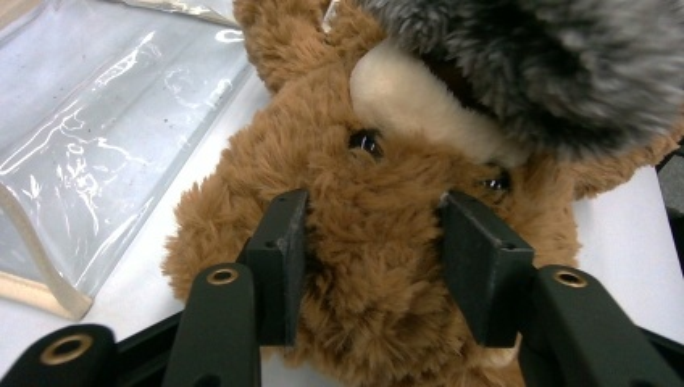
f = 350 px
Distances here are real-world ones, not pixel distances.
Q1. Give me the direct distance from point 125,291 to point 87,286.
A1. 0.019 metres

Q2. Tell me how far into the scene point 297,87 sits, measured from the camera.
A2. 0.138 metres

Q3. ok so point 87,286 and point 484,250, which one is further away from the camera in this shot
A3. Point 87,286

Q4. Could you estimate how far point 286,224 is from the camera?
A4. 0.081 metres

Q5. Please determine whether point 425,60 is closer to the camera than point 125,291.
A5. Yes

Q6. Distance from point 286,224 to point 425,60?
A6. 0.058 metres

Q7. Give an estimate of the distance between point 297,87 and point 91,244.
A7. 0.148 metres

